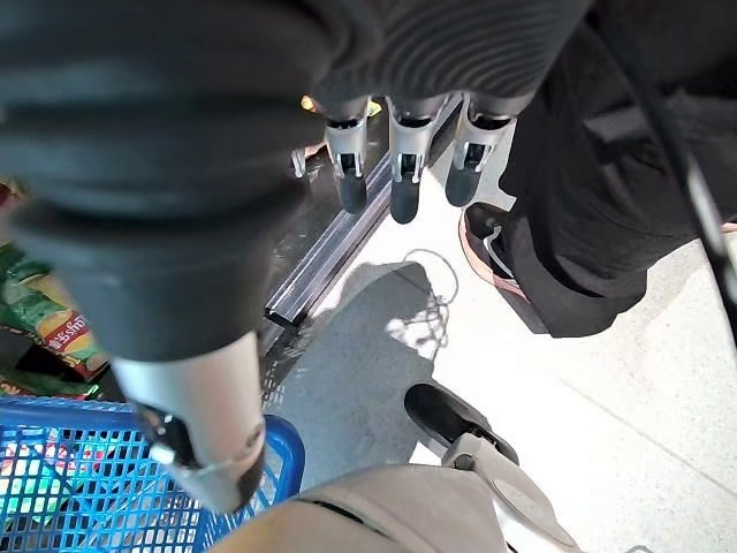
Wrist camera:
(1) Is point [247, 300] at a shallower depth than point [42, 438]? Write 1 for yes and 0 for no.
Solution: 1
(2) Estimate how far from the lens point [310, 258] is. (Unit: millimeters)
Solution: Around 706mm.
(3) Would you say point [432, 57] is behind point [629, 324], depth-wise, from the camera's view? Write 1 for yes and 0 for no.
Solution: 0
(4) Please tell me the depth of point [194, 190] as seen from the camera. (Unit: millimeters)
Solution: The depth is 48mm.
